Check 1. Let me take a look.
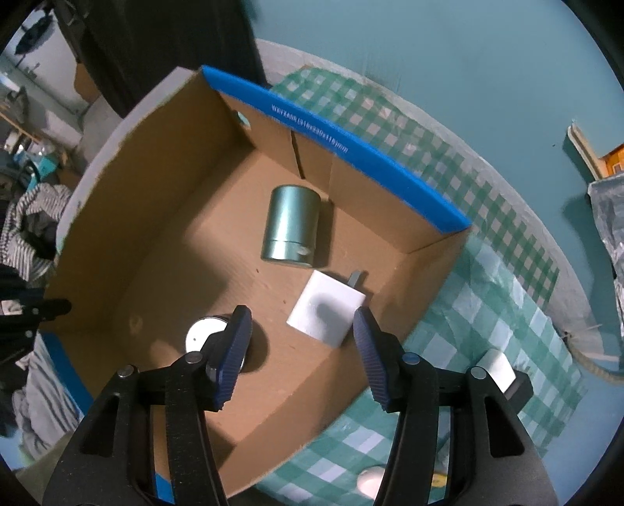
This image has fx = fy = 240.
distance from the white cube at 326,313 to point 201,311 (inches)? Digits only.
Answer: 4.9
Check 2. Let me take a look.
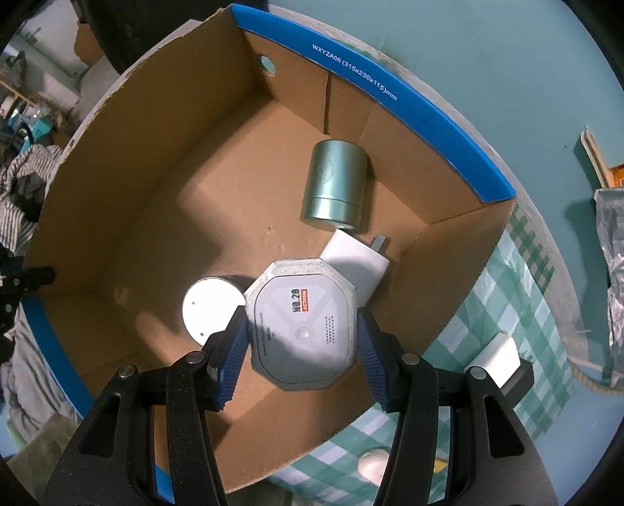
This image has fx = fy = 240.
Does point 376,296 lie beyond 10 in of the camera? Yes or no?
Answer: No.
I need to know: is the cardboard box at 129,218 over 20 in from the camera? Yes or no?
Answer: No.
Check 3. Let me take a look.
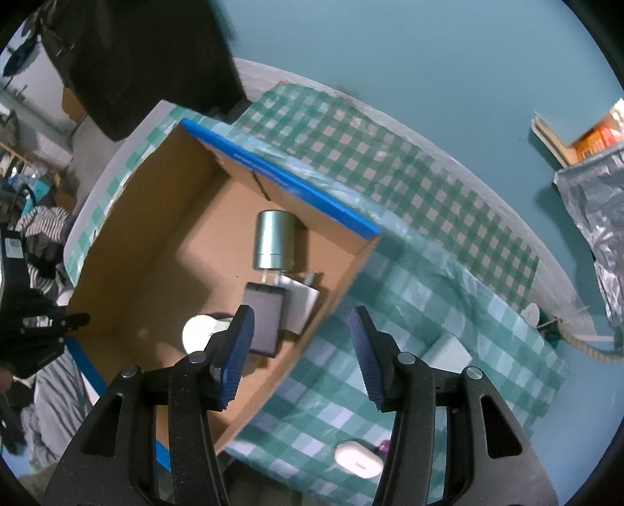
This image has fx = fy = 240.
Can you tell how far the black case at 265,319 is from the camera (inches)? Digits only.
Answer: 8.0
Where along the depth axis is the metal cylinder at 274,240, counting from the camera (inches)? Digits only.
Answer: 9.6
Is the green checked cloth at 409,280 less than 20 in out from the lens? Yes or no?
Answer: Yes.
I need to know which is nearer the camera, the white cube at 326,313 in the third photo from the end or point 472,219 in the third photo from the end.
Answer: white cube at 326,313 in the third photo from the end
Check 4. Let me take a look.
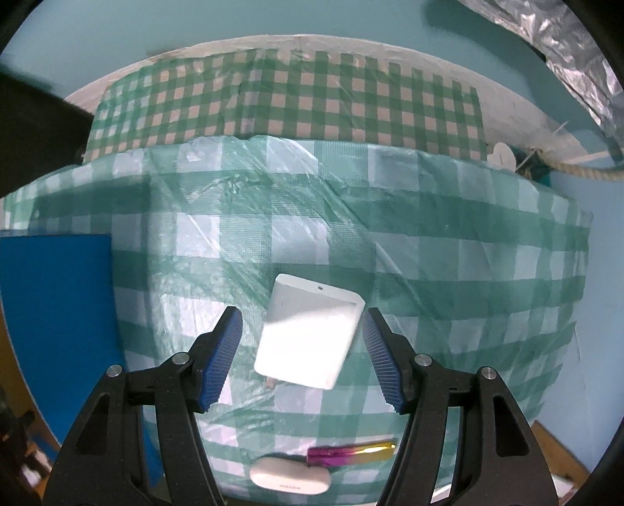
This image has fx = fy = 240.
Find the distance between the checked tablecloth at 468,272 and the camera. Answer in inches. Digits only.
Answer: 5.7
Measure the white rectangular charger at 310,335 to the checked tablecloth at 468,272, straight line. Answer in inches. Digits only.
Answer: 4.9
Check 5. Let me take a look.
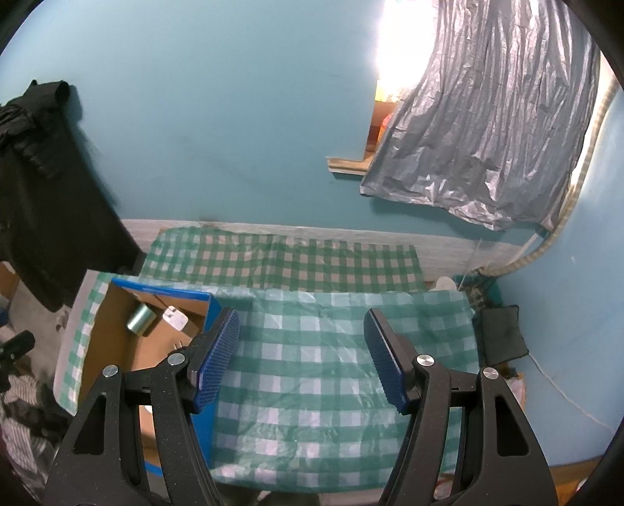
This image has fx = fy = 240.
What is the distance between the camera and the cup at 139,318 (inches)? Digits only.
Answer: 15.1
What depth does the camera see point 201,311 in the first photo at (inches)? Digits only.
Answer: 8.7
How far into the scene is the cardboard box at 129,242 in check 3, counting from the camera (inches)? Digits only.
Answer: 9.1
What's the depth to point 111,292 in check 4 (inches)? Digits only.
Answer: 6.1
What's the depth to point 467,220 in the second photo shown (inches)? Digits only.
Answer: 5.1
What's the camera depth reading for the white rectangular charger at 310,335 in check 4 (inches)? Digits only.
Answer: 4.9
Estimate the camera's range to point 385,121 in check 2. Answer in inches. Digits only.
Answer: 5.0
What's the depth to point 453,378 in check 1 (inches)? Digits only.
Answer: 2.5
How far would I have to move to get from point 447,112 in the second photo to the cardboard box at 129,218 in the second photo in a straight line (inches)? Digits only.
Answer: 30.1
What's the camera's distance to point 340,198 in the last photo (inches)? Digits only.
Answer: 32.1
